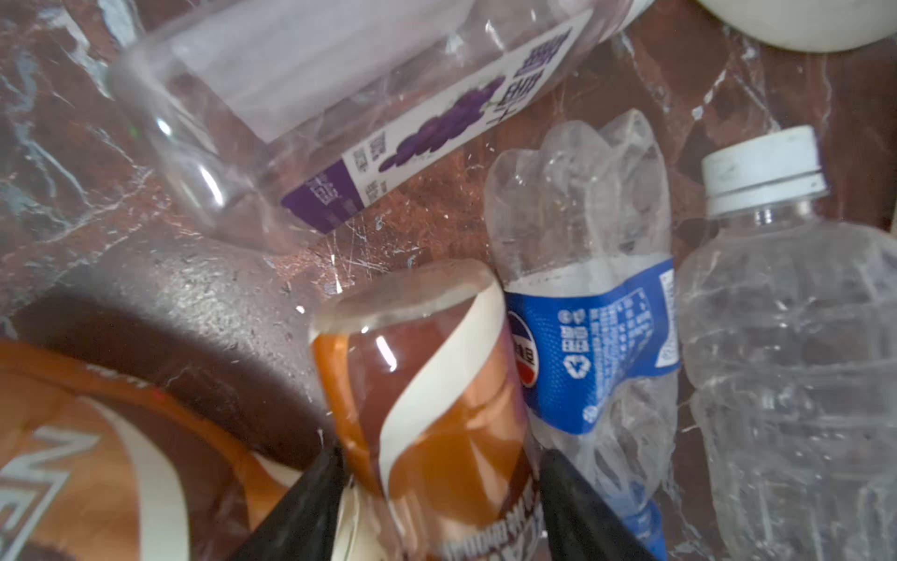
Is the fingertip distance to the crushed blue-labelled bottle located at (582, 340) shorter than 1 in?
a. Yes
b. No
-> b.
What's the move from fingertips to the brown-labelled bottle located at (426, 413), per gripper axis?
a. 0 in to the left, then 1 in up, then 0 in back
b. 0 in to the left, then 1 in down, then 0 in back
-> a.
